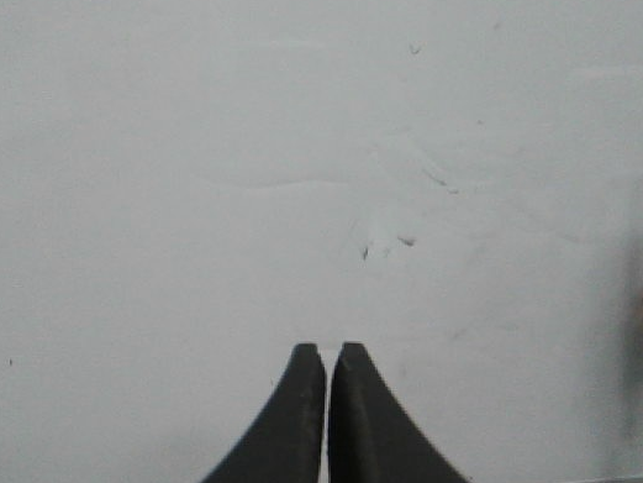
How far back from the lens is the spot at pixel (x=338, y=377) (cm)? 9.8 cm
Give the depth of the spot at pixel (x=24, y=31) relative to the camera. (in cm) 23.4 cm
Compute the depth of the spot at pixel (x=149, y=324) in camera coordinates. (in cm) 26.5 cm
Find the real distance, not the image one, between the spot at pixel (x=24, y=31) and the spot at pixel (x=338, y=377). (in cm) 20.7 cm
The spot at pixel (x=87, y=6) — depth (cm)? 23.3 cm
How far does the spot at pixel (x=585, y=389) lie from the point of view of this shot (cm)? 27.7 cm
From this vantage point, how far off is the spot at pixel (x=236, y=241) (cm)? 25.5 cm
